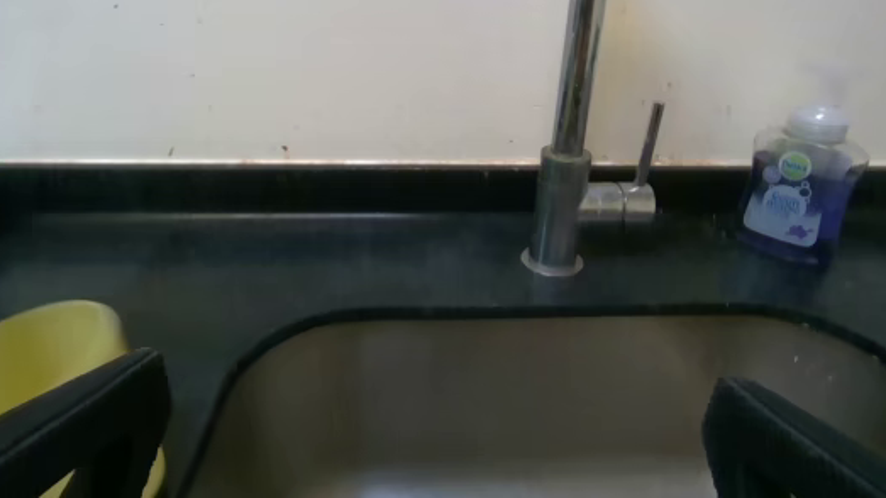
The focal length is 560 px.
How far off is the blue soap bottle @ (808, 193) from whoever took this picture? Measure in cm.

43.3 cm

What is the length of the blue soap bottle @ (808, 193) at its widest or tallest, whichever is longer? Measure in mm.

125 mm

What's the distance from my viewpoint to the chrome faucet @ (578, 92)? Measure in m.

0.377 m

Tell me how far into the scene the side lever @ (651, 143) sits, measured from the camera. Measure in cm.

42.5 cm

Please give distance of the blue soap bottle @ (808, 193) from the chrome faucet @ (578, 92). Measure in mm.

216 mm

